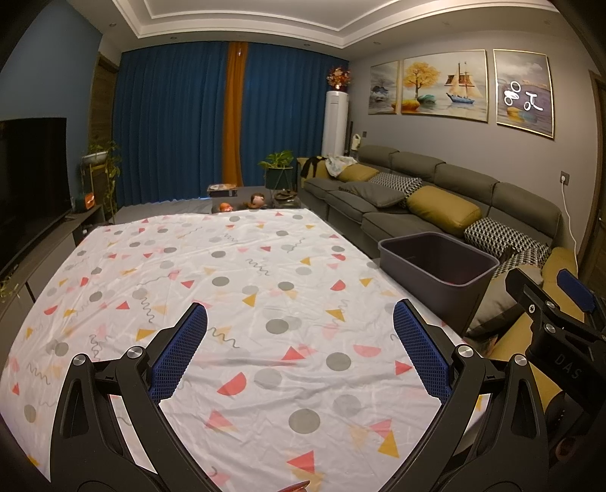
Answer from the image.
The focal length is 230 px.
nearest to cam (the patterned sheet located at [242, 288]|the spot at [290, 156]): The patterned sheet located at [242, 288]
the spot at [452, 181] distance from the spot at [359, 398]: 204.2 cm
range to the spot at [288, 263]: 46.5 cm
nearer to lens (the spot at [408, 333] / the spot at [359, 398]): The spot at [408, 333]
